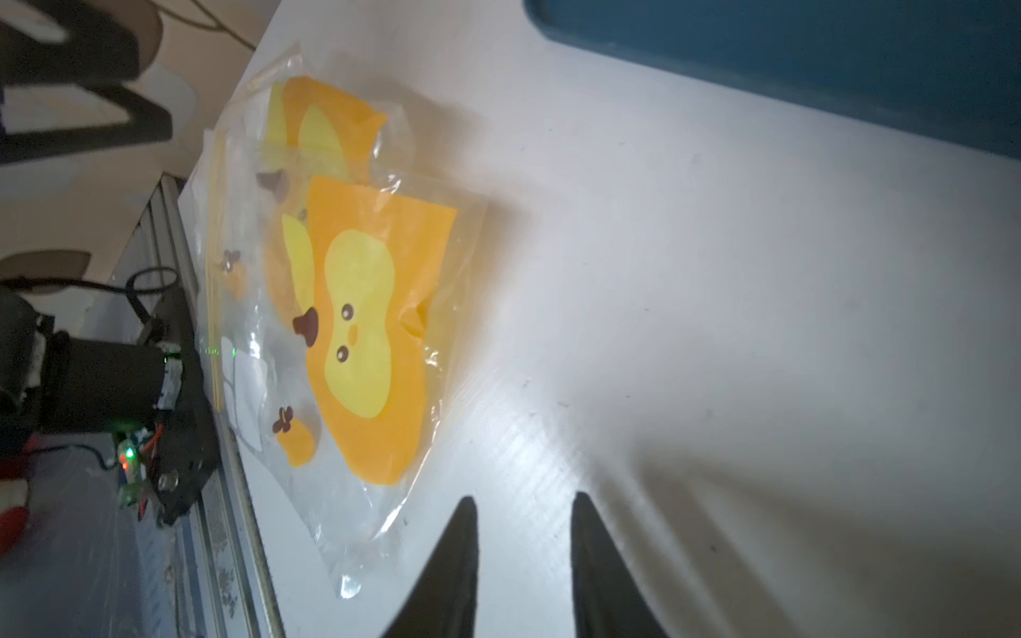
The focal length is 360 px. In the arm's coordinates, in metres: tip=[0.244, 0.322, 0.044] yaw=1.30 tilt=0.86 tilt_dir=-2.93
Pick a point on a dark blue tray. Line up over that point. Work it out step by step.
Dark blue tray: pixel (909, 65)
Where the gripper would land: (569, 494)
Error right in the image ≈ 0.106 m
Error up in the image ≈ 0.111 m
Image right, in the arm's axes = (cos(yaw), sin(yaw)) = (cos(1.30), sin(1.30)) = (0.267, 0.964)
Image up, in the arm's axes = (-sin(yaw), cos(yaw)) = (-0.964, 0.267)
Move = error right · image right + error up · image up = 0.106 · (0.267, 0.964) + 0.111 · (-0.964, 0.267) = (-0.079, 0.132) m
Target = tip + move = (0.244, 0.322) + (-0.079, 0.132) = (0.165, 0.454) m
Length of the move = √((-0.079)² + 0.132²) = 0.154 m
Lined up to begin with (within 0.02 m)? 0.154 ≥ 0.02, so no
